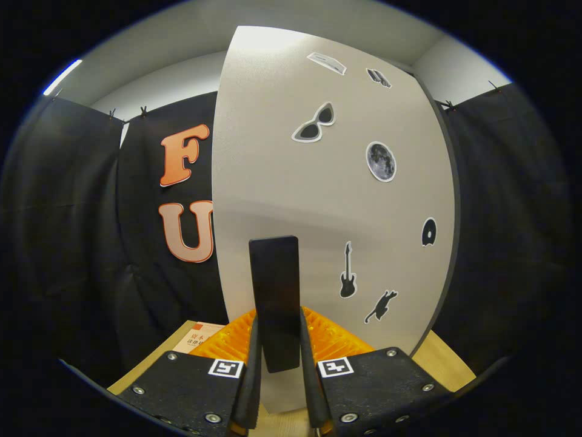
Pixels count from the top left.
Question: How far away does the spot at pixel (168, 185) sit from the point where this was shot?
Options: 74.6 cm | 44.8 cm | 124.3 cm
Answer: 74.6 cm

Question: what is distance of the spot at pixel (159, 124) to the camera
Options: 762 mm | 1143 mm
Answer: 762 mm

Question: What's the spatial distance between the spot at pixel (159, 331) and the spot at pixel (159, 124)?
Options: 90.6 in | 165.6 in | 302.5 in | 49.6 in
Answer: 49.6 in

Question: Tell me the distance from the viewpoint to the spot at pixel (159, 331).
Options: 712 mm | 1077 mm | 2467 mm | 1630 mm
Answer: 712 mm

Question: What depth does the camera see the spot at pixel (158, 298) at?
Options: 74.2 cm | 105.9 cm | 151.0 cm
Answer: 74.2 cm

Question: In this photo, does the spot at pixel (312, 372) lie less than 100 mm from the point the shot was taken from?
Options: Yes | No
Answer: Yes

